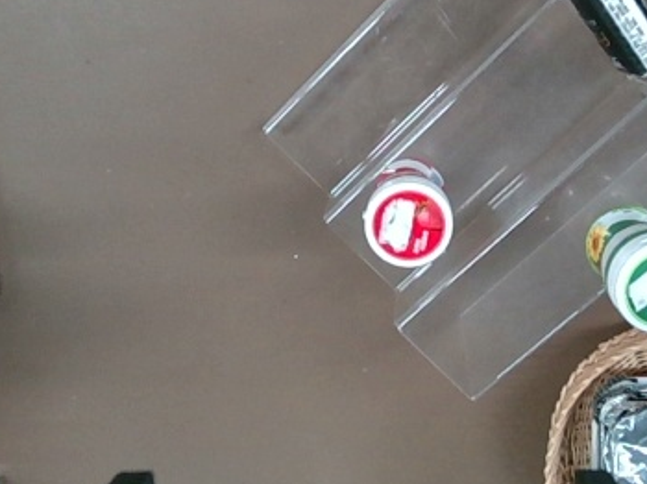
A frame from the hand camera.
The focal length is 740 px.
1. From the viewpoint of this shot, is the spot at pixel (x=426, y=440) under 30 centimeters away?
nope
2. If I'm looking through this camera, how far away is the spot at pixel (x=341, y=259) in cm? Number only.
61.4
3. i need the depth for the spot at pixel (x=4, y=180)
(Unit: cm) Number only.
62.5
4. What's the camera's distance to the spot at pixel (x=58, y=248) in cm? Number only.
63.8
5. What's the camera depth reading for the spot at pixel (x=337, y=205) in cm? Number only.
58.4
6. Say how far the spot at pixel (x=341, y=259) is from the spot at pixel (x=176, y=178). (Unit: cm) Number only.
14.8
